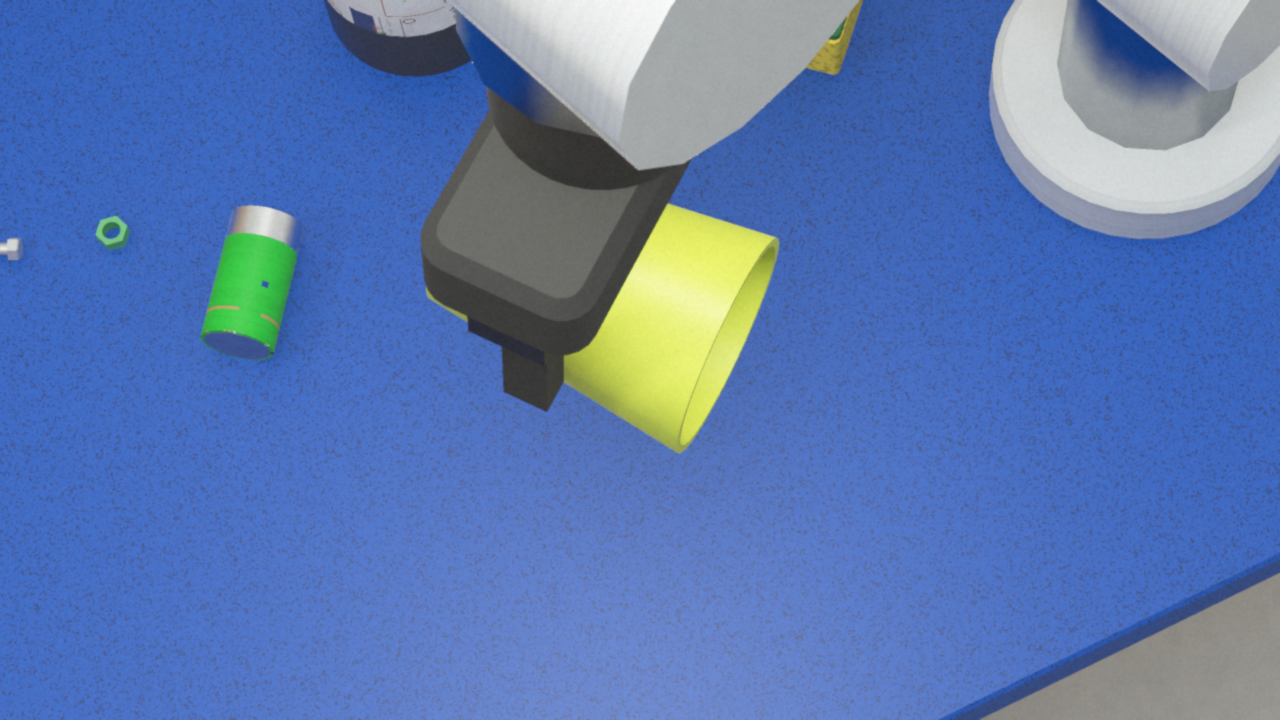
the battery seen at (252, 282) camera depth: 4ft
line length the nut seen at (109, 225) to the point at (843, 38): 1ft
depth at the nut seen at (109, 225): 4ft
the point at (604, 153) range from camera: 3ft
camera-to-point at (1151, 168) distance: 4ft
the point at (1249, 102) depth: 4ft
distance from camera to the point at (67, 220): 4ft
